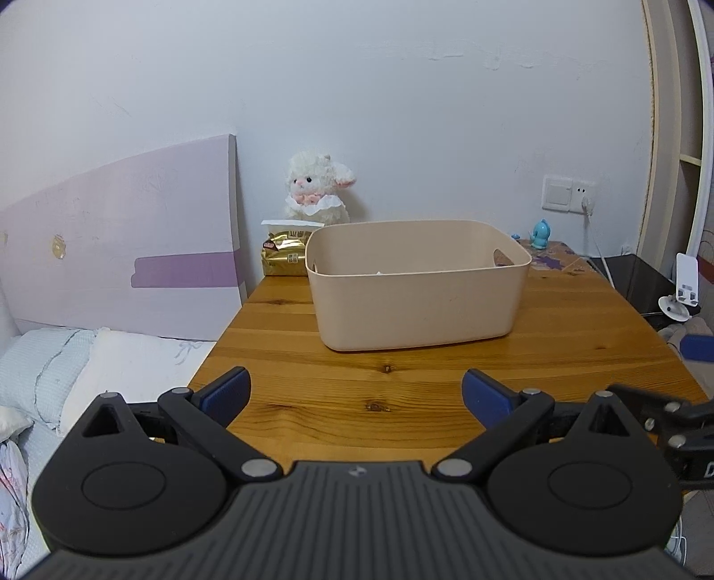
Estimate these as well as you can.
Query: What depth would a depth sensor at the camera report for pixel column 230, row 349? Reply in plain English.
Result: Approximately 45.9 centimeters.
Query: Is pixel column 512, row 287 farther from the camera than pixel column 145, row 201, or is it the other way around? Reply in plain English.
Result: Looks like pixel column 145, row 201.
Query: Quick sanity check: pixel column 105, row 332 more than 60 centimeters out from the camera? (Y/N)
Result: Y
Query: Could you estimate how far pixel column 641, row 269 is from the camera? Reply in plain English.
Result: It's roughly 71.2 centimeters from the lens.
